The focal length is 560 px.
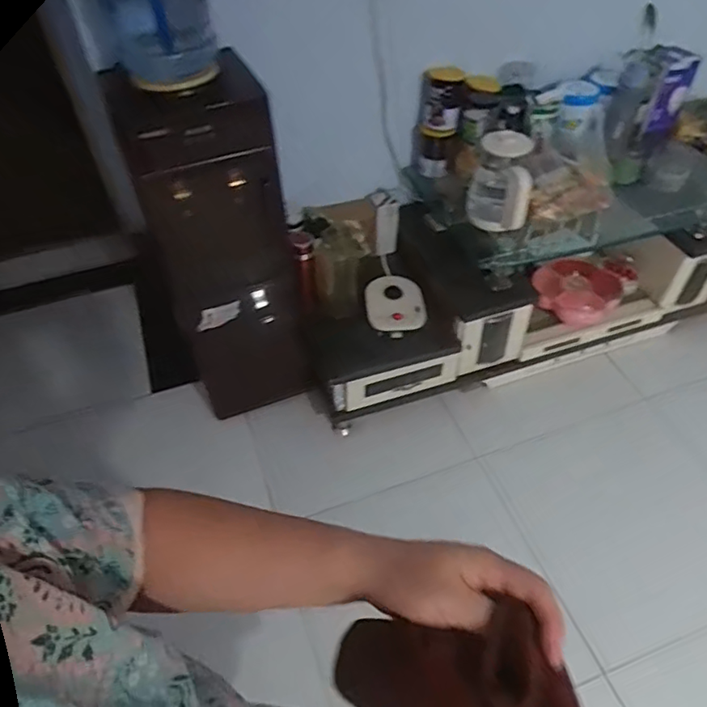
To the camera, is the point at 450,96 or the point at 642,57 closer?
the point at 450,96

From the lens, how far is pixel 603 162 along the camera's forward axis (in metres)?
1.468

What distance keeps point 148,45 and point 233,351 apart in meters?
0.883

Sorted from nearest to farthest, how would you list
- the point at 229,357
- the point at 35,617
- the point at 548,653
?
the point at 35,617
the point at 548,653
the point at 229,357

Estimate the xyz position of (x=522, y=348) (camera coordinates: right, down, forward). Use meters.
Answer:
(0.493, -0.015, 1.636)

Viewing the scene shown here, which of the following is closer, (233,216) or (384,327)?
(233,216)

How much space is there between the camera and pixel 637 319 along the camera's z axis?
1.776 metres

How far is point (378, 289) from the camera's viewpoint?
64.55 inches

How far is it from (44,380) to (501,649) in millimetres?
1848

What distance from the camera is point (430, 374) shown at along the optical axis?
1.605 metres

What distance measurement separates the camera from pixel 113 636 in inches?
10.86

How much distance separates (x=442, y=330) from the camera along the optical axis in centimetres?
154.2

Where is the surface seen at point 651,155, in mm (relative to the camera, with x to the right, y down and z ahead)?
(995, -660, 1868)

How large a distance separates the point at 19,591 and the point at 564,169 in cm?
154.8

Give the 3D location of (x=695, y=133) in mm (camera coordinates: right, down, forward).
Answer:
(1082, -698, 1772)

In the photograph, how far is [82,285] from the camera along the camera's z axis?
2137 millimetres

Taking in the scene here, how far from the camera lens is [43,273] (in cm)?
212.9

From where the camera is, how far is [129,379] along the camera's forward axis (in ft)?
5.915

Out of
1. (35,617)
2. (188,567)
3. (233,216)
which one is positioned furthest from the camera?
(233,216)

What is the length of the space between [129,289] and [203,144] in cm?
98.5

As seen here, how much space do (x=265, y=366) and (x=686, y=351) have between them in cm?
136.4

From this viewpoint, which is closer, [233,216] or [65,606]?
[65,606]

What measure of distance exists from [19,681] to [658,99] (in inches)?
79.40
